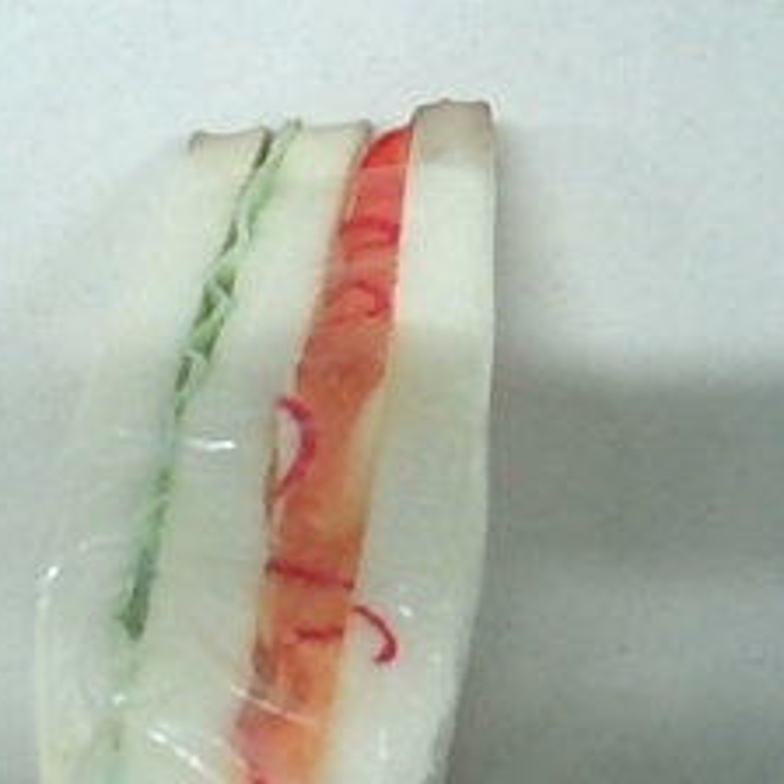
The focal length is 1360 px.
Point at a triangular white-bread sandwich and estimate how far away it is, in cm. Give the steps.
Pixel: (257, 610)
Edge pixels: (49, 564), (472, 624)
Span in pixels = sqrt((472 - 49)**2 + (624 - 564)**2) = 427 px
Actual span ~ 4.6 cm
Depth = focal length * actual span / span in pixels = 1360 * 4.6 / 427 = 14.7 cm
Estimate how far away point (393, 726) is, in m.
0.136
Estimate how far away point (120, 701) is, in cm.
13.5
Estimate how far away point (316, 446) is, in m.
0.151
